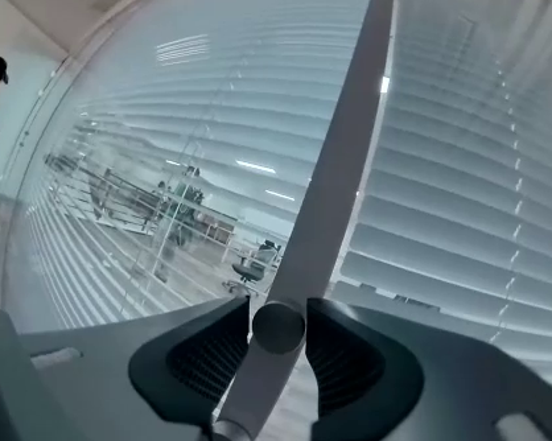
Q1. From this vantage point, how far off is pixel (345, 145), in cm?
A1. I'd say 13.0cm.

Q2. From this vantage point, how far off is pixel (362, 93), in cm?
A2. I'd say 14.1cm.

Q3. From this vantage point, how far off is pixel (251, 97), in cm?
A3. I'd say 21.4cm.

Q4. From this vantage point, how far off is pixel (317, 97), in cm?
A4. I'd say 18.4cm.

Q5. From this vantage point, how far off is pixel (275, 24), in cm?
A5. I'd say 23.9cm.

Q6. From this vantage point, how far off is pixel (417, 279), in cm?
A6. I'd say 12.5cm.

